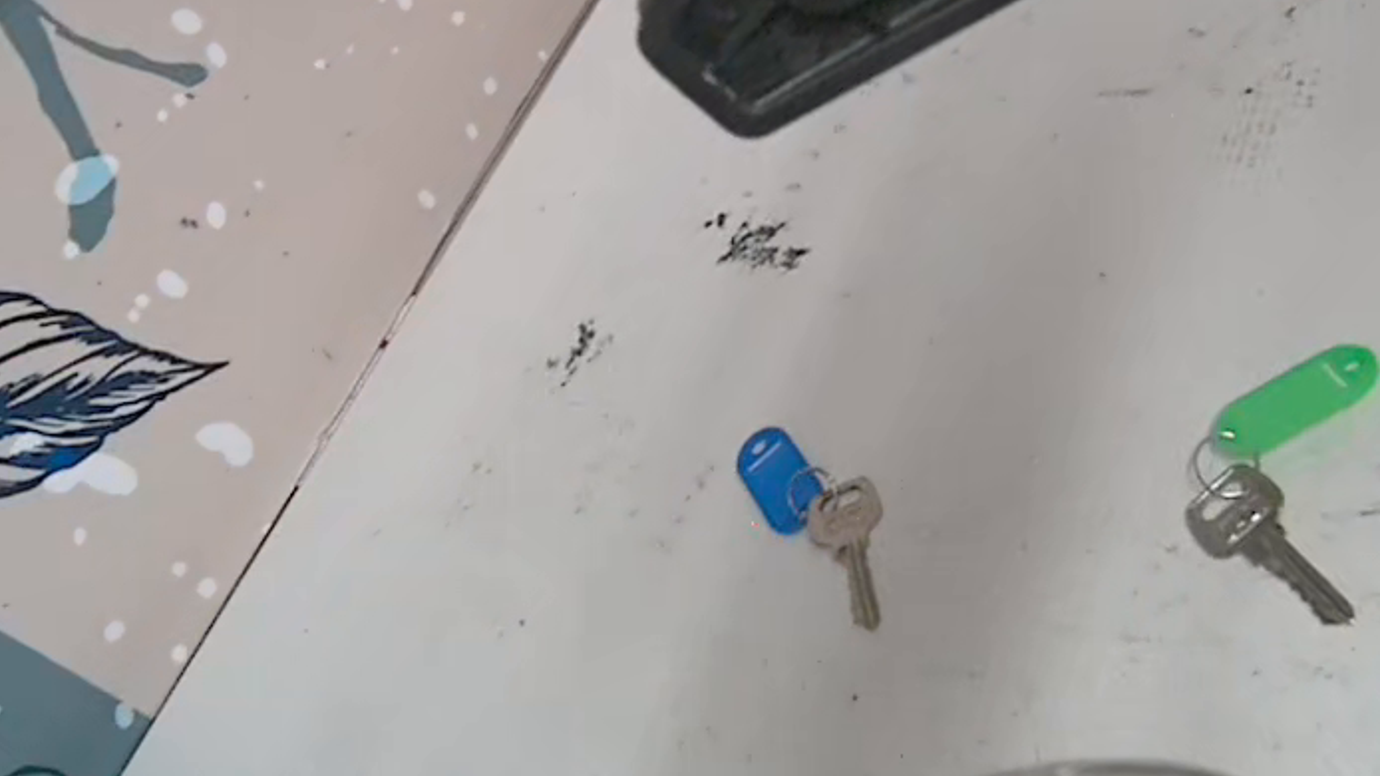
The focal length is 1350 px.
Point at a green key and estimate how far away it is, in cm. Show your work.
Pixel: (1325, 381)
Edge pixels: (1217, 444), (1374, 359)
Span in pixels = sqrt((1374 - 1217)**2 + (444 - 359)**2) = 179 px
Physical span ~ 4.9 cm
Depth = focal length * physical span / span in pixels = 1350 * 4.9 / 179 = 37.0 cm
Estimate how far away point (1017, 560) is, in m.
0.400
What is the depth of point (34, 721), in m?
0.578
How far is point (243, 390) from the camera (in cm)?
66.3
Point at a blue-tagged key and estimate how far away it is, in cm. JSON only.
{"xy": [782, 480], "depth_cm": 46.8}
